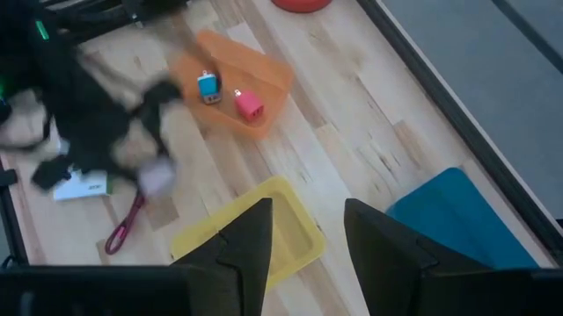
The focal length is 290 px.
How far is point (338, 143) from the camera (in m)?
0.498
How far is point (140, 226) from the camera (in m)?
0.454
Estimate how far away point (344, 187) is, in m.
0.476
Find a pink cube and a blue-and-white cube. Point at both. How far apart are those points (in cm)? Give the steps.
Pink cube: at (249, 104), depth ≈ 48.1 cm
Blue-and-white cube: at (208, 86), depth ≈ 49.1 cm
Gap in the image plane ≈ 7.9 cm
Depth gap = 49.1 - 48.1 = 1.0 cm
Distance = sqrt(gap in the image plane^2 + depth gap^2) = sqrt(7.9^2 + 1.0^2) = 8.0 cm
